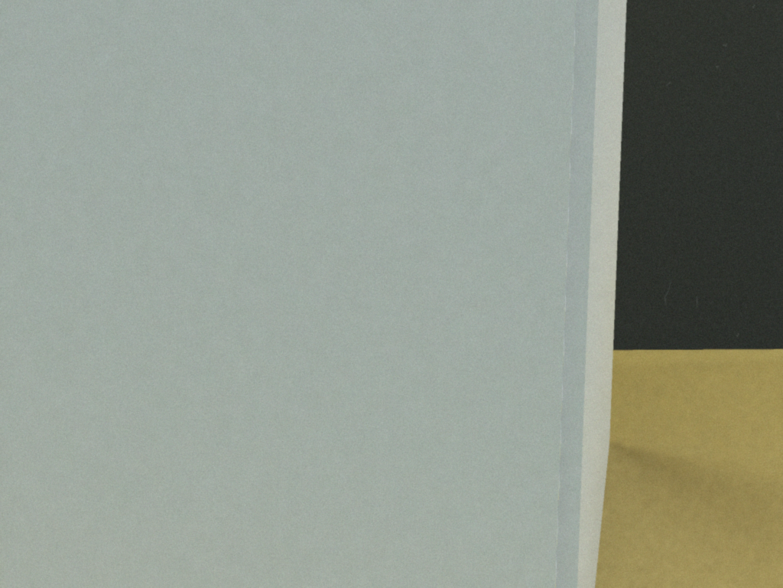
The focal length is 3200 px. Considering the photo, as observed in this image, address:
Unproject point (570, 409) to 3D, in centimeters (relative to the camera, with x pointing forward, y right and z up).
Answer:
(70.1, 3.9, -2.5)

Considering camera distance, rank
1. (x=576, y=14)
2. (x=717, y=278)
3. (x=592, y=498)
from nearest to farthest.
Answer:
(x=576, y=14), (x=592, y=498), (x=717, y=278)

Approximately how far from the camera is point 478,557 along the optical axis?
2.324 ft

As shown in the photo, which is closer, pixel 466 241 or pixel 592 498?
pixel 466 241

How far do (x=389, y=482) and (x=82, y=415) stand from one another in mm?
70

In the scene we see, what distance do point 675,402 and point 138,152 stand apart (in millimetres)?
421

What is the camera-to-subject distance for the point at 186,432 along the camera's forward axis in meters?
0.708

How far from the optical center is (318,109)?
27.01 inches

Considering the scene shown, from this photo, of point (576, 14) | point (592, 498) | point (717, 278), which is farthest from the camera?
point (717, 278)

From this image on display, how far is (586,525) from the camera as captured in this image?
2.545 ft

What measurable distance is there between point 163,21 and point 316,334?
7.6 cm

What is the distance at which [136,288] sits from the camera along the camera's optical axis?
700 millimetres

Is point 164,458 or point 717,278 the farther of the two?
point 717,278

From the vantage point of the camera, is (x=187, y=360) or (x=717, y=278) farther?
(x=717, y=278)

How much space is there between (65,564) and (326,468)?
0.209 feet

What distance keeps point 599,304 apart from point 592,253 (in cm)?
9.0

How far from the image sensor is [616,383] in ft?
3.611

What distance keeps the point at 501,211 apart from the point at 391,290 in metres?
0.030

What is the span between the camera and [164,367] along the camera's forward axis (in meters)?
0.704

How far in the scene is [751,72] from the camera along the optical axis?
144.0 centimetres

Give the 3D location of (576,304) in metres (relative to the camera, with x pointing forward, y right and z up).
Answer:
(0.695, 0.040, -0.002)

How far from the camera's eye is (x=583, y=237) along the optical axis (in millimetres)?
691

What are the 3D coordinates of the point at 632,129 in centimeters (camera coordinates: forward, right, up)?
(144.2, 10.9, 7.4)
